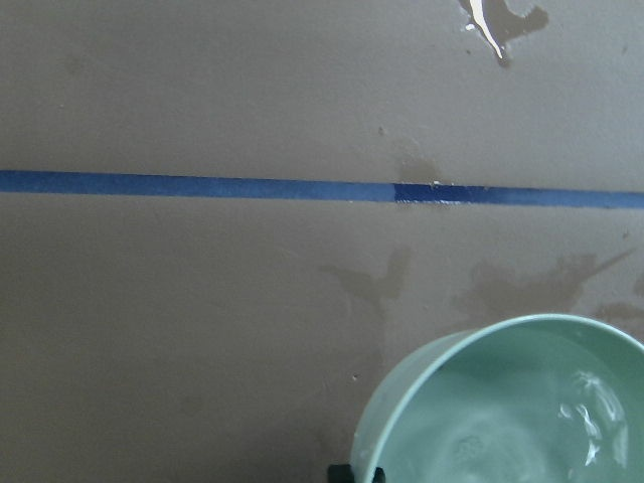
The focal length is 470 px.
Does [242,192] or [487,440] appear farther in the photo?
[242,192]

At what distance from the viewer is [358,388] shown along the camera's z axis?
241 millimetres

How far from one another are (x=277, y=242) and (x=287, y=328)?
4.3 cm

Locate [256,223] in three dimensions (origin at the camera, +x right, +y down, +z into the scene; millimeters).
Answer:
(-33, -10, 231)

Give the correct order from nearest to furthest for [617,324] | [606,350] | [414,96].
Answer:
[606,350]
[414,96]
[617,324]

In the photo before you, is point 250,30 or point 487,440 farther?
point 250,30

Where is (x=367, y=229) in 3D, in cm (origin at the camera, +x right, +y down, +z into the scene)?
(2.4, -0.8, 24.5)

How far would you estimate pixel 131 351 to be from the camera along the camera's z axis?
0.216m

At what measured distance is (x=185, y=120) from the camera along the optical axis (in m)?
0.225

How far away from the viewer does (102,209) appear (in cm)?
21.5

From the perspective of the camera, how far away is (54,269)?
210 mm

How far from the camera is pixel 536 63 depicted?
0.271 meters

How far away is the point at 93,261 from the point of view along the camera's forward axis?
0.213 m

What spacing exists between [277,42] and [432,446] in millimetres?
204

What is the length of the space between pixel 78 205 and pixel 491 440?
212 mm

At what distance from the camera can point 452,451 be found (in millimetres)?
201

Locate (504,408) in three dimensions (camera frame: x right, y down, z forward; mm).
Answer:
(79, 71, 203)

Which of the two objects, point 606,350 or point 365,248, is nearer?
point 606,350

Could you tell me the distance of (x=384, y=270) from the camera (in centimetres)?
24.6

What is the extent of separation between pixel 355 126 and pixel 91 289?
0.151 meters

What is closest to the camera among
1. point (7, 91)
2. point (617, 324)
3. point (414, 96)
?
point (7, 91)

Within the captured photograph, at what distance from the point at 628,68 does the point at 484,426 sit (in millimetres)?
235

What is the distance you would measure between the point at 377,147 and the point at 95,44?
144mm
